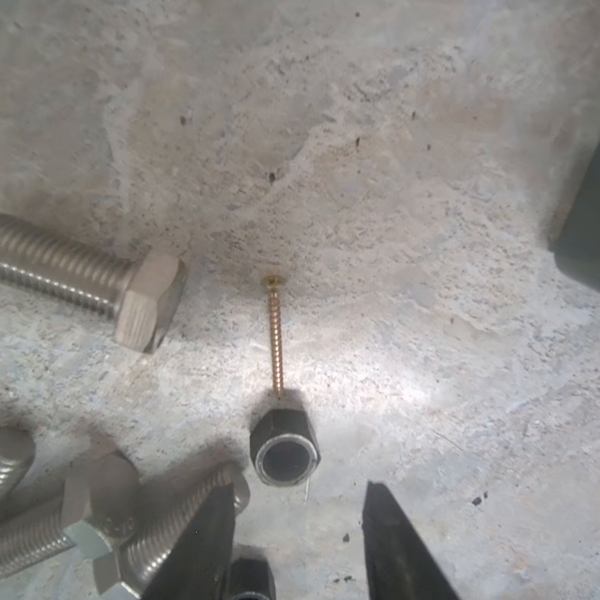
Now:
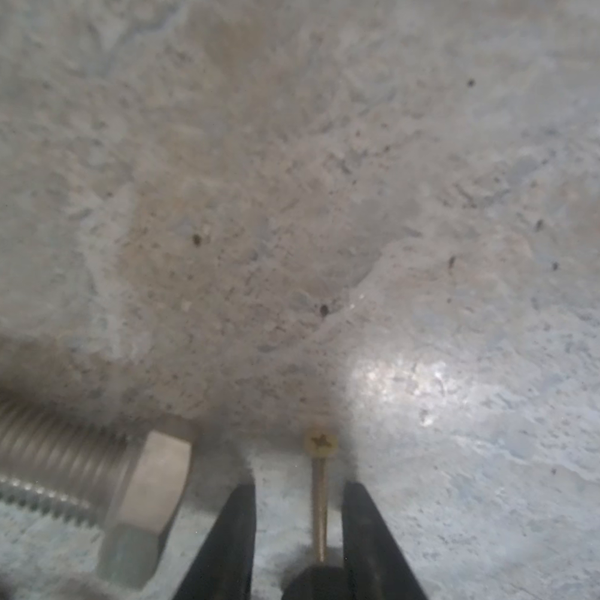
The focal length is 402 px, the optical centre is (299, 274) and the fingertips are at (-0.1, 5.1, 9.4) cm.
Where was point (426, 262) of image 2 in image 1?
[340, 141]
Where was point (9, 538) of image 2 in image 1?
[35, 374]
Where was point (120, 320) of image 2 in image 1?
[128, 181]
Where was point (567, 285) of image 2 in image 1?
[439, 161]
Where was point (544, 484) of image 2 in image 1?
[446, 332]
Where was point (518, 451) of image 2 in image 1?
[423, 301]
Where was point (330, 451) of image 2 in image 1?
[282, 296]
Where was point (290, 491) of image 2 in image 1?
[254, 334]
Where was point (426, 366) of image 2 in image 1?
[347, 224]
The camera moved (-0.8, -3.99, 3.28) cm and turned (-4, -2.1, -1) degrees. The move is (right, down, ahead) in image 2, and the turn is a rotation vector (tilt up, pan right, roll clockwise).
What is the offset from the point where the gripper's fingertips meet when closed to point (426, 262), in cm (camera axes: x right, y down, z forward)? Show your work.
Match in image 1: (340, 141)
Lens distortion: small, but non-square pixels can throw off triangulation
Depth by eye ≈ 7.6 cm
Right of the camera = (x - centre x) * depth / focal length = (426 - 299) * 7.6 / 402 = 2.4 cm
Down from the camera = (y - centre y) * depth / focal length = (262 - 274) * 7.6 / 402 = -0.2 cm
From the fingertips = (right, down, depth) - fingertips = (2.4, -0.2, 7.6) - (-0.1, 5.1, 9.4) = (2.5, -5.3, -1.8) cm
Would closing now pinch that exact spot? no
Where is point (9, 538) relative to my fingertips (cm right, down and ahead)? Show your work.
Match in image 1: (35, 374)
Lens distortion: small
Corrected for the turn = (35, 374) rotated by (4, 2.1, 1) degrees = (58, 338)
Disparity in y = 338 - 538 = -200 px
Pixels from centre = 338 - 274 = 64 px
Depth = (focal length * move down - pixels from centre * move ahead) / disparity = (402 * (-3.99) - 64 * 3.28) / (-200) = (-1603.98 - 209.92) / (-200) = -1813.9 / (-200) = 9.1 cm
Right of the camera ≈ -6.5 cm
Down from the camera ≈ 5.5 cm
From the fingertips = (right, down, depth) - fingertips = (-6.5, 5.5, 9.1) - (-0.1, 5.1, 9.4) = (-6.4, 0.4, -0.3) cm
Would closing now pinch that exact spot? no
